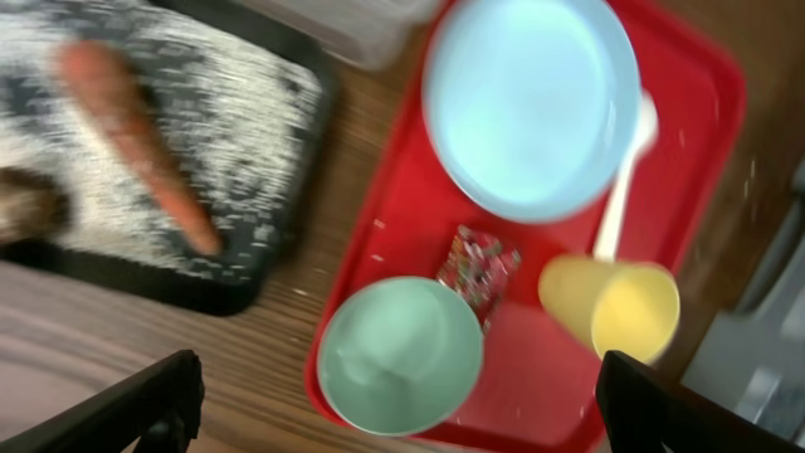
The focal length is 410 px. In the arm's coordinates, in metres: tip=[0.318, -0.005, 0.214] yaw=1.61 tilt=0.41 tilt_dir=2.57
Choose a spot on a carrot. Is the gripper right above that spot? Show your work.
Carrot: pixel (98, 79)
Spot straight below the gripper: (330, 234)
Error right in the picture ≈ -0.132 m
Error up in the picture ≈ 0.097 m
Picture right, in the arm's axes = (cos(yaw), sin(yaw)) = (cos(1.61), sin(1.61)) = (-0.039, 0.999)
Picture up, in the arm's axes = (-sin(yaw), cos(yaw)) = (-0.999, -0.039)
Move = error right * picture right + error up * picture up = -0.132 * (-0.039, 0.999) + 0.097 * (-0.999, -0.039) = (-0.092, -0.136) m
Target = tip + move = (0.318, -0.005) + (-0.092, -0.136) = (0.226, -0.141) m
Distance to move = sqrt((-0.092)^2 + (-0.136)^2) = 0.164 m
Lined up (within 0.02 m)? 0.164 >= 0.02, so no
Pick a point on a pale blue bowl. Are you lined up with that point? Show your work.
Pale blue bowl: pixel (532, 88)
Spot straight below the gripper: (330, 234)
Error right in the picture ≈ 0.162 m
Error up in the picture ≈ 0.116 m
Picture right, in the arm's axes = (cos(yaw), sin(yaw)) = (cos(1.61), sin(1.61)) = (-0.039, 0.999)
Picture up, in the arm's axes = (-sin(yaw), cos(yaw)) = (-0.999, -0.039)
Move = error right * picture right + error up * picture up = 0.162 * (-0.039, 0.999) + 0.116 * (-0.999, -0.039) = (-0.122, 0.157) m
Target = tip + move = (0.318, -0.005) + (-0.122, 0.157) = (0.196, 0.152) m
Distance to move = sqrt((-0.122)^2 + 0.157^2) = 0.199 m
Lined up (within 0.02 m)? 0.199 >= 0.02, so no
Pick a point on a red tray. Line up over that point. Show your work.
Red tray: pixel (530, 410)
Spot straight below the gripper: (330, 234)
Error right in the picture ≈ 0.182 m
Error up in the picture ≈ -0.173 m
Picture right, in the arm's axes = (cos(yaw), sin(yaw)) = (cos(1.61), sin(1.61)) = (-0.039, 0.999)
Picture up, in the arm's axes = (-sin(yaw), cos(yaw)) = (-0.999, -0.039)
Move = error right * picture right + error up * picture up = 0.182 * (-0.039, 0.999) + (-0.173) * (-0.999, -0.039) = (0.166, 0.189) m
Target = tip + move = (0.318, -0.005) + (0.166, 0.189) = (0.484, 0.184) m
Distance to move = sqrt(0.166^2 + 0.189^2) = 0.252 m
Lined up before the move (within 0.02 m)? 0.252 >= 0.02, so no
